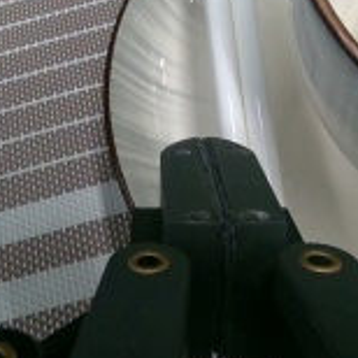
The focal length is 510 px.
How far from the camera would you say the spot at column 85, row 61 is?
Measured from the camera, the spot at column 85, row 61 is 17.8 cm away.

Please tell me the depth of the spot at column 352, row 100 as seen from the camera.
The spot at column 352, row 100 is at a depth of 8.5 cm.

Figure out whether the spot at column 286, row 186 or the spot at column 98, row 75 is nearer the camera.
Of the spot at column 98, row 75 and the spot at column 286, row 186, the lower depth value goes to the spot at column 286, row 186.

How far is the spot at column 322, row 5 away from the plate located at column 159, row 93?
The spot at column 322, row 5 and the plate located at column 159, row 93 are 6.7 cm apart.

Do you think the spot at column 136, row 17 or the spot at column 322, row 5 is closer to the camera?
Between the spot at column 136, row 17 and the spot at column 322, row 5, the one that comes first in depth is the spot at column 322, row 5.

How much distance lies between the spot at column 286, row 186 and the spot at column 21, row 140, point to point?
The estimated distance from the spot at column 21, row 140 to the spot at column 286, row 186 is 8.7 cm.

